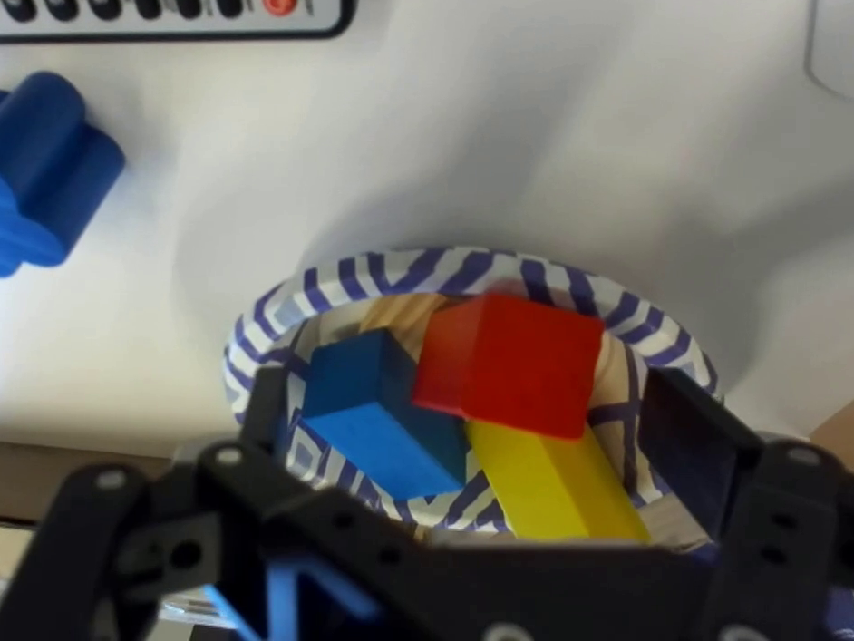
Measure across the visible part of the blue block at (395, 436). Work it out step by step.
True span ~ 6.3 cm
Opposite edges: (322, 347), (442, 493)
Apparent span = sqrt((442 - 322)**2 + (493 - 347)**2) = 189 px
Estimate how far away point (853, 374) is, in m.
0.212
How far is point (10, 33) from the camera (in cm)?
13.6
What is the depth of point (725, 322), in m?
0.204
